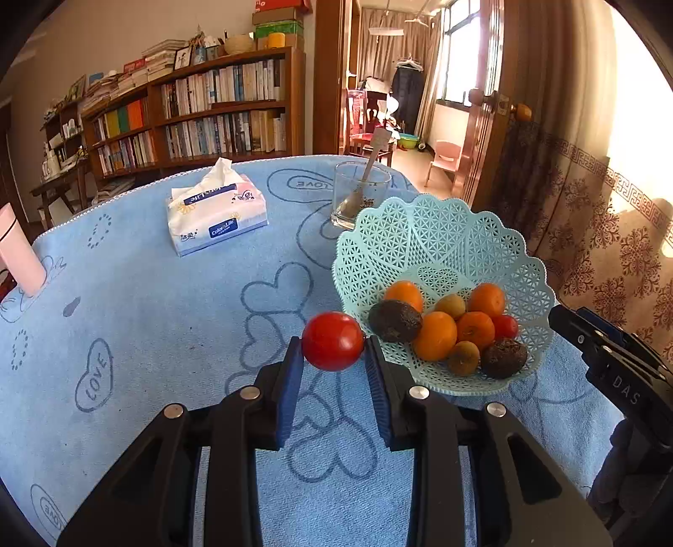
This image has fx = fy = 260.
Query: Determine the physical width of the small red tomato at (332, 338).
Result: 2.8 centimetres
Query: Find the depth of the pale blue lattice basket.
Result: 28.2 centimetres
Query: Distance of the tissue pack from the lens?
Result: 28.5 centimetres
